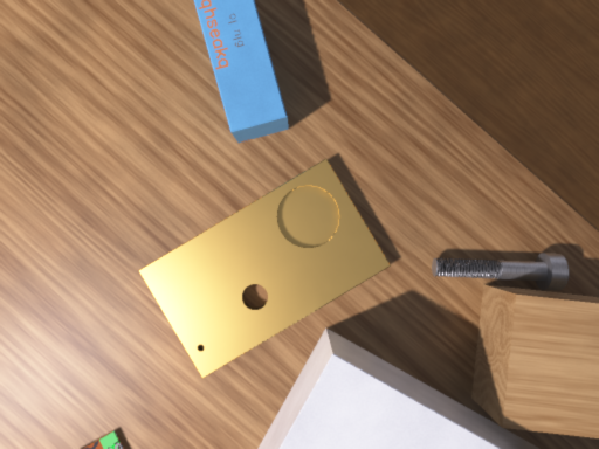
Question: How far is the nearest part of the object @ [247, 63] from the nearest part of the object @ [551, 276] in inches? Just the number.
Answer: 5

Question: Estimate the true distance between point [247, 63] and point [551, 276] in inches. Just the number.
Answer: 9

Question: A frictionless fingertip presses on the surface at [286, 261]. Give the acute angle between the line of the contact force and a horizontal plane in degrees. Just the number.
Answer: 90

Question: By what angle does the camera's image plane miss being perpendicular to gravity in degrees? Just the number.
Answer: 1

